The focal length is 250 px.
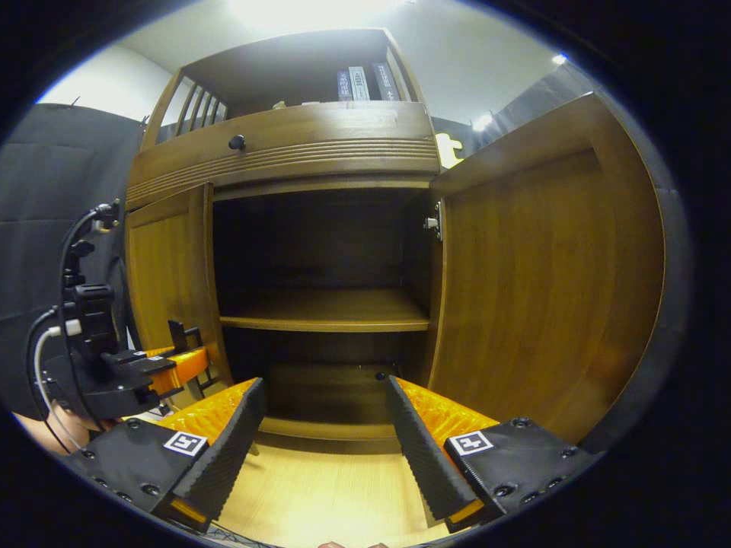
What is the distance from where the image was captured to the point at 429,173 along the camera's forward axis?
0.305 metres

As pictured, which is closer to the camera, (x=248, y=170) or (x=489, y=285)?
(x=489, y=285)

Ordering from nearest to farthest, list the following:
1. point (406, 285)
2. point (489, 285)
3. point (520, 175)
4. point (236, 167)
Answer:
point (520, 175) → point (489, 285) → point (236, 167) → point (406, 285)

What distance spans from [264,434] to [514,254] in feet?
2.213

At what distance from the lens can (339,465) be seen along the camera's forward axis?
38.2 cm

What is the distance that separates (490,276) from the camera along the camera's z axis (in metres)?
0.203

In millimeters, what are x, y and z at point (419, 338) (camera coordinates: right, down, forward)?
(104, 135, 438)

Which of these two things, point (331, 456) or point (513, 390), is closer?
point (513, 390)

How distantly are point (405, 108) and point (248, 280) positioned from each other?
646 millimetres

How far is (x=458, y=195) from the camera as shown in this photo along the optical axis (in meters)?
0.247

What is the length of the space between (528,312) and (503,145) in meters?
0.140

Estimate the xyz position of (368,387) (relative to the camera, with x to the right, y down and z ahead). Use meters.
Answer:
(0.017, 0.340, 0.589)

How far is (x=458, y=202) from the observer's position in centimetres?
25.3

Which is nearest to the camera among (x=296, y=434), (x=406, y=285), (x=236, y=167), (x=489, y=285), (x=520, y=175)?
(x=520, y=175)

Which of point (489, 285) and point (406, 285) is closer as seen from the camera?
point (489, 285)

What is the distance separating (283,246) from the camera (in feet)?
2.192

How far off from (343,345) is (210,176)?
627mm

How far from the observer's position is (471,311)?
238 mm

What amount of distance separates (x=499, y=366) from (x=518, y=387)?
3.5cm

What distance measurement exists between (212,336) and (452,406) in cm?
30.1

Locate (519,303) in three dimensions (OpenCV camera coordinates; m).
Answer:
(0.119, 0.024, 0.159)

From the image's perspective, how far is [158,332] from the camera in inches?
12.16

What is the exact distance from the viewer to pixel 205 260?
0.262 metres
